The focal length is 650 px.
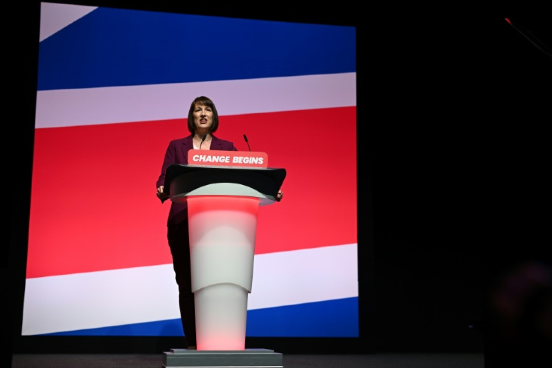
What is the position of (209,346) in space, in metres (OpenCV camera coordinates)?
(-0.27, 0.64, 2.60)

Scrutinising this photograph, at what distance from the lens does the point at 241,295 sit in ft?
8.59

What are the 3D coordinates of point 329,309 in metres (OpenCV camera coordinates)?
(0.32, 0.75, 3.94)

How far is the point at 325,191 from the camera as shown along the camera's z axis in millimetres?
4065

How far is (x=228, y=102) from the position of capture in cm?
406

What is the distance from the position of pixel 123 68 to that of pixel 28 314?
5.06 ft

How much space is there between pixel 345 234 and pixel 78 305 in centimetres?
162

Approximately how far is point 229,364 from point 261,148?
69.2 inches

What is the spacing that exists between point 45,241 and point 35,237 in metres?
0.06

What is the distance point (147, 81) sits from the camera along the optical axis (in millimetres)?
4007

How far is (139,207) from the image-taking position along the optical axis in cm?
388

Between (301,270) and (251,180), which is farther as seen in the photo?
(301,270)

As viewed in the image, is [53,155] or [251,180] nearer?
[251,180]

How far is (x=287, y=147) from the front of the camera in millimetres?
4070

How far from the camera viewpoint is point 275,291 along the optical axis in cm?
391

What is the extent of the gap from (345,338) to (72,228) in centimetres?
173

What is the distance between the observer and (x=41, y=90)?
3.88m

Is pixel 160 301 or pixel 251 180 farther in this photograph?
pixel 160 301

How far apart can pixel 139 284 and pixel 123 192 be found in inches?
21.8

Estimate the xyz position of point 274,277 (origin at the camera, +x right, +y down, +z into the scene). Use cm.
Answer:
(-1, 56, 392)

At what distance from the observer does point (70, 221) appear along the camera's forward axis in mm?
3810
